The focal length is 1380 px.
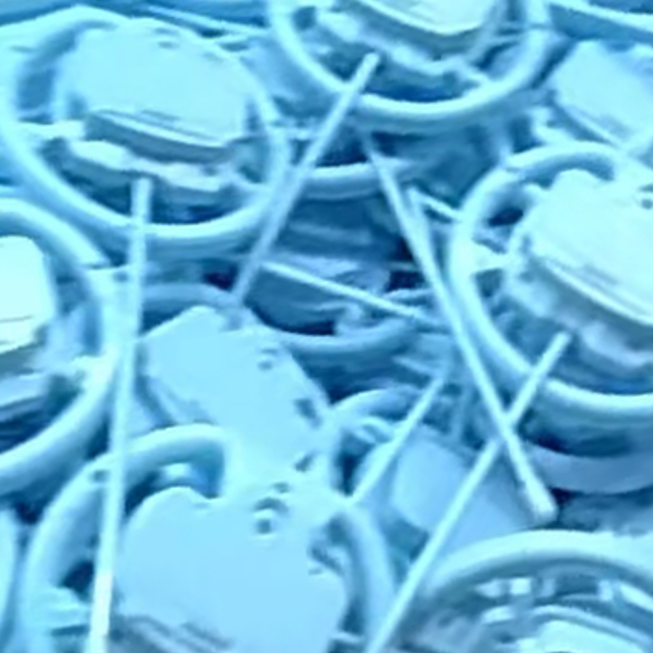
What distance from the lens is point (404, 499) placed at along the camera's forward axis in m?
0.439

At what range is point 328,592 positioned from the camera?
0.383 metres

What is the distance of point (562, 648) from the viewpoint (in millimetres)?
385

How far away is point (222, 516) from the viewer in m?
0.382

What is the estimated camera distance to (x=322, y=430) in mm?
456

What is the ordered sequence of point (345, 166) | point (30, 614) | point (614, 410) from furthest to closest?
point (345, 166), point (614, 410), point (30, 614)

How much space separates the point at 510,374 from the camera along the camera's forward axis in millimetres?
440

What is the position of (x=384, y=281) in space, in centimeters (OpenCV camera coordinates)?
(2.2, -1.7, 53.3)

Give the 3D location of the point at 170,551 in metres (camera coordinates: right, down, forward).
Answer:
(-0.042, 0.060, 0.374)

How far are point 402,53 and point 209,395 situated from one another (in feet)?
0.499

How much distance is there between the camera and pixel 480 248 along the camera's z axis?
1.506ft

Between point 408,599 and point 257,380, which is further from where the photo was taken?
point 257,380

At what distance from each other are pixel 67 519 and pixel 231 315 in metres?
0.109

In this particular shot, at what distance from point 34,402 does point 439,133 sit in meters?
0.201

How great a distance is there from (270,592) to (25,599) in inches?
2.61

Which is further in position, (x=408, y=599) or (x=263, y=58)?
(x=263, y=58)

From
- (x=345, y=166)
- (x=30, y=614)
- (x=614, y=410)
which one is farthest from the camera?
(x=345, y=166)

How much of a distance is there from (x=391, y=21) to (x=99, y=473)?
0.671 ft

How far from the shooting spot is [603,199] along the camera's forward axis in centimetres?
45.8

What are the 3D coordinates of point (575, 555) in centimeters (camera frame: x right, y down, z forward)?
(7.2, 6.6, 39.8)

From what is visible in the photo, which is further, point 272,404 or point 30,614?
point 272,404

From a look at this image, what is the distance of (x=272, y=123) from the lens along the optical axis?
0.505 meters

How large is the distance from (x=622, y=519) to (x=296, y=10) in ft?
0.716
